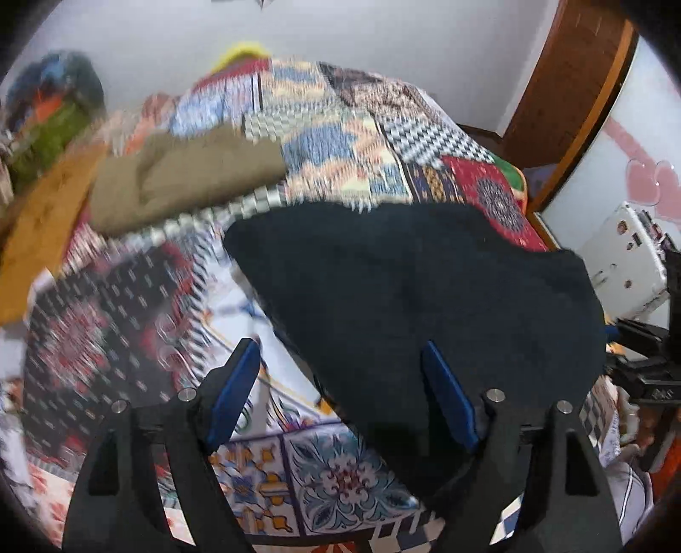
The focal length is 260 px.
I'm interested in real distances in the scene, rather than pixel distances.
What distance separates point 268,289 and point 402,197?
0.225 m

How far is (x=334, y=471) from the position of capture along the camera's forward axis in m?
0.110

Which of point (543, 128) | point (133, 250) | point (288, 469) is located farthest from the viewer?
point (543, 128)

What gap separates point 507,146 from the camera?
1.714m

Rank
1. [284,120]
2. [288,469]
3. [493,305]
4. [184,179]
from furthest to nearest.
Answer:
[284,120] > [184,179] > [493,305] > [288,469]

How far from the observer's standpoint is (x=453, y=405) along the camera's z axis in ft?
0.238

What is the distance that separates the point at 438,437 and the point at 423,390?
0.023 m

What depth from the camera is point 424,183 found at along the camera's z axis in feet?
1.059

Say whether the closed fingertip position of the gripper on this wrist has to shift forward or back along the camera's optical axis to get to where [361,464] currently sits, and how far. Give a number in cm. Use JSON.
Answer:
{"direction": "back", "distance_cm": 1.9}

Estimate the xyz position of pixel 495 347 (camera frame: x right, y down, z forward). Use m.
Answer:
(0.084, 0.040, 0.121)

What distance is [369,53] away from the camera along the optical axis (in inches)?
43.86

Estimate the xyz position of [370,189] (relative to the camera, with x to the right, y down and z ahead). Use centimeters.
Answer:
(3.4, -10.1, 29.8)

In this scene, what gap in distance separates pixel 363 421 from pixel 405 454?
0.081 feet

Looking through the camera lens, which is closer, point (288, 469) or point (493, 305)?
point (288, 469)

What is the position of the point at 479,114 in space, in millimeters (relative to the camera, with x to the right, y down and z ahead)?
(1129, -1324, 1639)

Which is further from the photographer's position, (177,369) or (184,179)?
(184,179)

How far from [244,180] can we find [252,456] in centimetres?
27.3

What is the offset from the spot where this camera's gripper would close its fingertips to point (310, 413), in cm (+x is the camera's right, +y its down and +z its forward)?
(-1.7, 4.2, 0.1)

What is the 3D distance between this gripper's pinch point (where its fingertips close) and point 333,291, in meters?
0.027

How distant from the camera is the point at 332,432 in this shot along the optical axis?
0.405 ft

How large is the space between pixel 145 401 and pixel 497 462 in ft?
0.703

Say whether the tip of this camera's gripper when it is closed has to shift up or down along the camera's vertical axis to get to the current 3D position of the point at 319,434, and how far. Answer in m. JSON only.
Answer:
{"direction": "down", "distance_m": 0.052}

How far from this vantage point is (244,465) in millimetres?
111

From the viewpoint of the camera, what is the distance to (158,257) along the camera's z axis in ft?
0.666

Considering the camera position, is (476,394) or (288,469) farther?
(288,469)

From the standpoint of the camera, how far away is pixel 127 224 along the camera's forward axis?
0.239m

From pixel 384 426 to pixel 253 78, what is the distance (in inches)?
27.33
